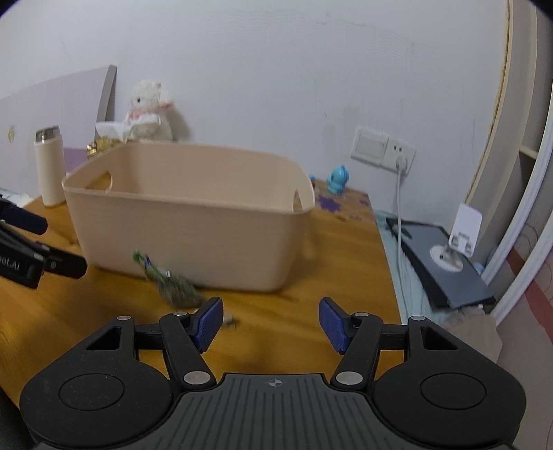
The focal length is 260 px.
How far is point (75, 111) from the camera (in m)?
0.614
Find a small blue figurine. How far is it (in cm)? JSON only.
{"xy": [337, 180], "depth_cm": 60.8}
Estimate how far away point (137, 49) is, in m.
0.550
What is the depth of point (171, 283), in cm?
24.3
